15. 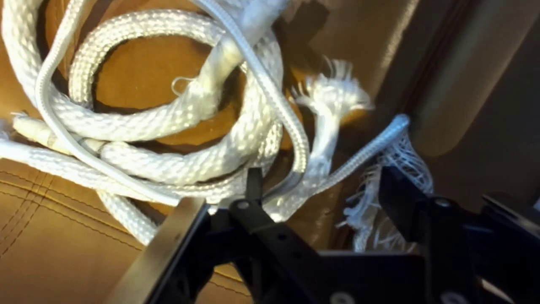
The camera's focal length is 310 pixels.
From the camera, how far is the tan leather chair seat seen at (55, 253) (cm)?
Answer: About 20.0 centimetres.
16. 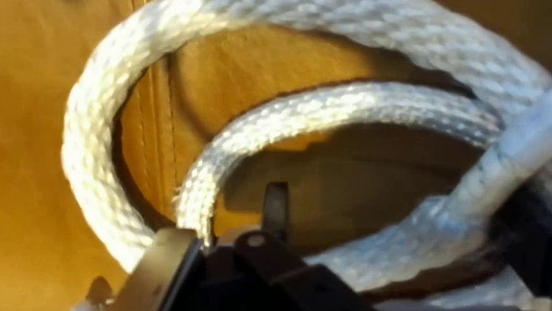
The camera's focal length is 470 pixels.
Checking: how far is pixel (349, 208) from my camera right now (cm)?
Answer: Estimated at 17.6 centimetres.
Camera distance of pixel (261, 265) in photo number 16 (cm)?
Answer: 11.2 centimetres, roughly.
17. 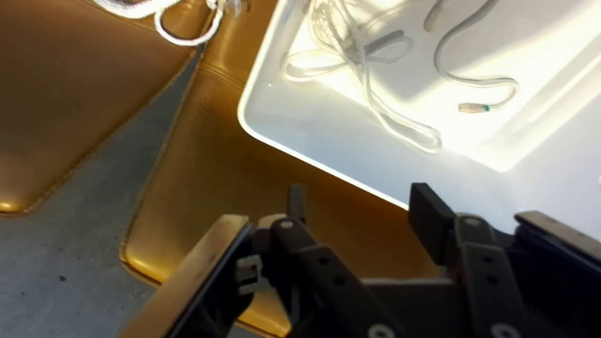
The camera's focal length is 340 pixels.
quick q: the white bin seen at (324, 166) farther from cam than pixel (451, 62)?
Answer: no
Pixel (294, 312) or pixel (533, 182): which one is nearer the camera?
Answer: Pixel (294, 312), by the look of it.
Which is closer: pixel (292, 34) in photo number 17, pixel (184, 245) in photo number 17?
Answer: That's pixel (184, 245) in photo number 17.
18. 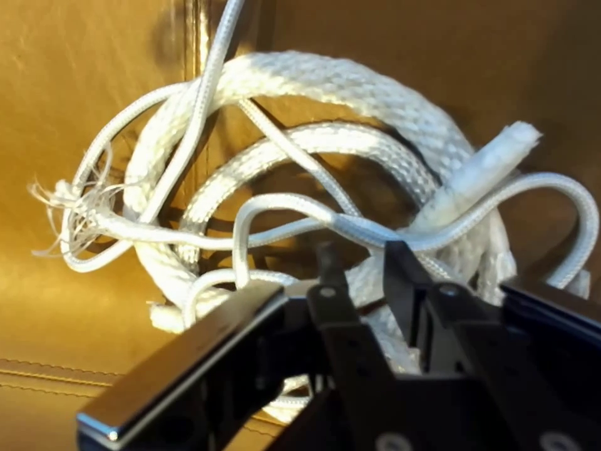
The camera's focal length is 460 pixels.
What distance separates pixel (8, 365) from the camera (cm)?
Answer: 25.8 centimetres from the camera.
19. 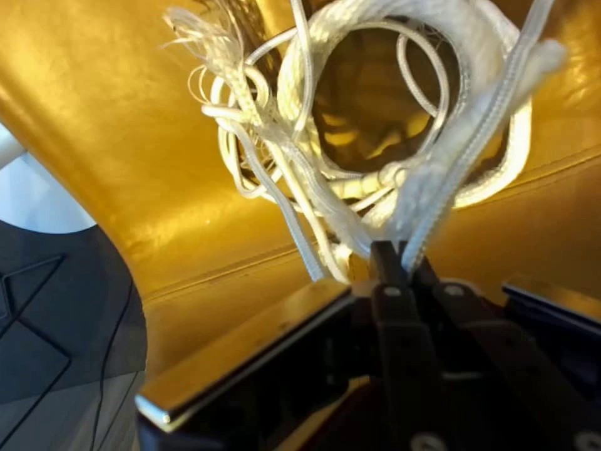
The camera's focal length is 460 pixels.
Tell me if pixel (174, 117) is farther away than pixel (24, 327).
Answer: no
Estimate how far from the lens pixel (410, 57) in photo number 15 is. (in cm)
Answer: 15.4 centimetres.
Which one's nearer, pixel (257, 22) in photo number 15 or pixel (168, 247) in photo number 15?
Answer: That would be pixel (168, 247) in photo number 15.
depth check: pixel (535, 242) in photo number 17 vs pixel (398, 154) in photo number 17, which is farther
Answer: It's pixel (398, 154) in photo number 17.
